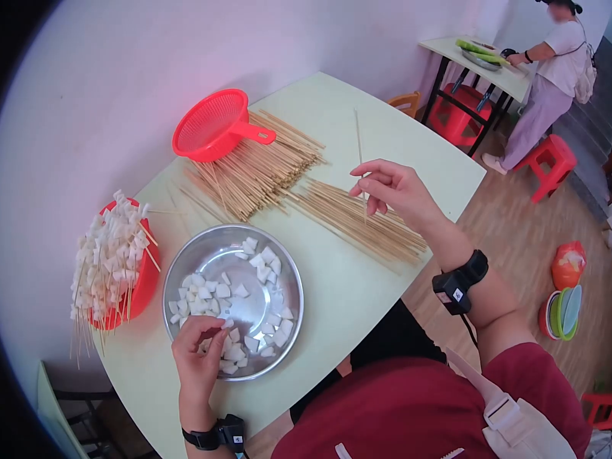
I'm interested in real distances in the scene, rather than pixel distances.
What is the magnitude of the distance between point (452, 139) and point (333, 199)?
48.10 inches

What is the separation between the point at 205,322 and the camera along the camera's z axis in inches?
10.82

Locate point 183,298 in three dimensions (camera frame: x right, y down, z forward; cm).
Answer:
(-21.7, 11.8, 35.9)

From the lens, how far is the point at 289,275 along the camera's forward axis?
0.356 metres

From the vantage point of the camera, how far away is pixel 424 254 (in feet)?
1.206

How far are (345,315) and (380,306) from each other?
5.7 cm

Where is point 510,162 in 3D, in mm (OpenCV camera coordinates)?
(1477, -502, 1186)

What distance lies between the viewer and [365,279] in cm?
35.9

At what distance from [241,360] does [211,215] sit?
0.267 metres

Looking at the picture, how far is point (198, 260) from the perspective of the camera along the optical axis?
380 millimetres

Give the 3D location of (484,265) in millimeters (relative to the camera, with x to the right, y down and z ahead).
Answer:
(243, 52, 254)

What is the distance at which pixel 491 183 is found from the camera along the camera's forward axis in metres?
1.289

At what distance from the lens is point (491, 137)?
1.457 metres

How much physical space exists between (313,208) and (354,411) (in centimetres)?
32.8

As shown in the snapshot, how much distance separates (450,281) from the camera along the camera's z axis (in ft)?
0.824

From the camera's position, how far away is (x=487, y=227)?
3.709 feet
